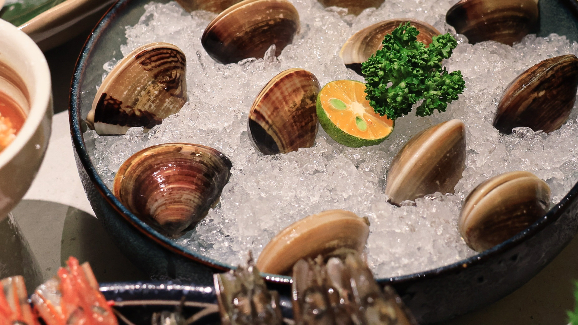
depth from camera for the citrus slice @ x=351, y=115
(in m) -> I'd say 0.399 m.
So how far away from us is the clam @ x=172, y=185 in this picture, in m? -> Close to 0.377 m.
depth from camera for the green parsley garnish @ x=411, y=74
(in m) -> 0.398 m.
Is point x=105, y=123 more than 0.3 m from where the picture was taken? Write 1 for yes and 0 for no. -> 1
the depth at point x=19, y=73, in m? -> 0.351 m, roughly.
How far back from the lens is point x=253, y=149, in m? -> It's 0.403 m away.
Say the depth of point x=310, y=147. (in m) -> Maybe 0.401 m.
